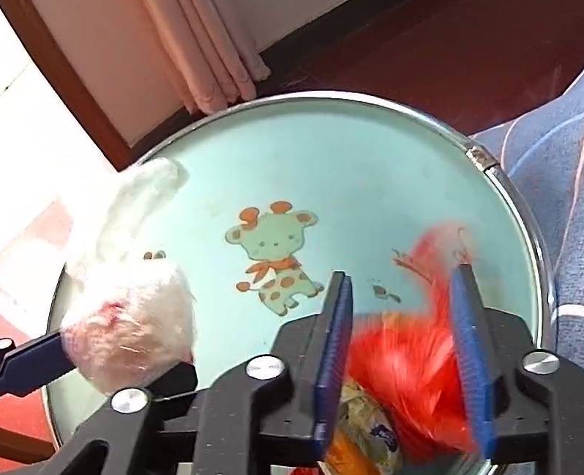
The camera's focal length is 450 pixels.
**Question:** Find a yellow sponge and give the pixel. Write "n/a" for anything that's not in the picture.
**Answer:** n/a

